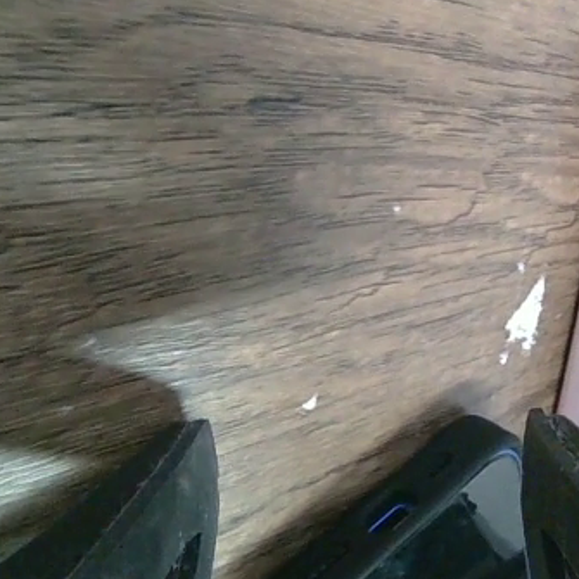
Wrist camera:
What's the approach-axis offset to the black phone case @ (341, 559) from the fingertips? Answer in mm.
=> 11 millimetres
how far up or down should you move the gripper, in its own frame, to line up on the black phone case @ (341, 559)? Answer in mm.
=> 35 millimetres down
